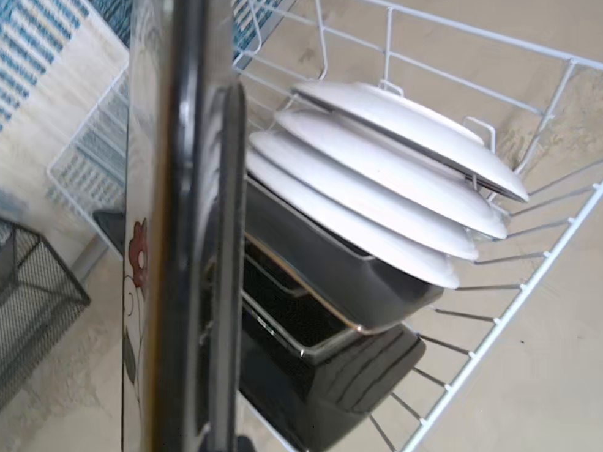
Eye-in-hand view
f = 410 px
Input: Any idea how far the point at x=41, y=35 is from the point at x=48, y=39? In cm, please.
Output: 0.8 cm
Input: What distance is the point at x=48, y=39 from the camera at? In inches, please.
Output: 15.0 in
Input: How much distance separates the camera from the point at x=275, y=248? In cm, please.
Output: 23.9 cm
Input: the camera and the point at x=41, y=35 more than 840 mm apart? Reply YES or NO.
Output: NO
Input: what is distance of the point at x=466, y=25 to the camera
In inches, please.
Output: 20.0 in
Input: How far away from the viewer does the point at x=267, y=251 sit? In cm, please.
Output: 23.8 cm
